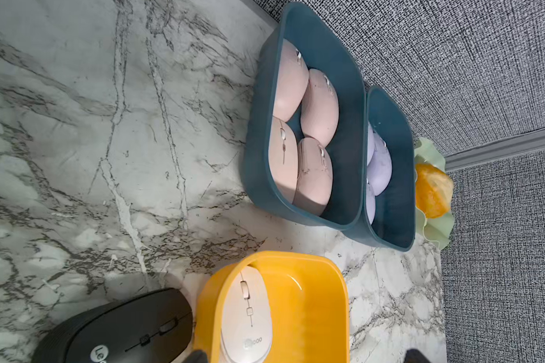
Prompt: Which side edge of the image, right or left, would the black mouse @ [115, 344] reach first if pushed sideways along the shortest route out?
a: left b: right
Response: a: left

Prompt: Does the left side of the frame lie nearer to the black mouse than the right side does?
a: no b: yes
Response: b: yes

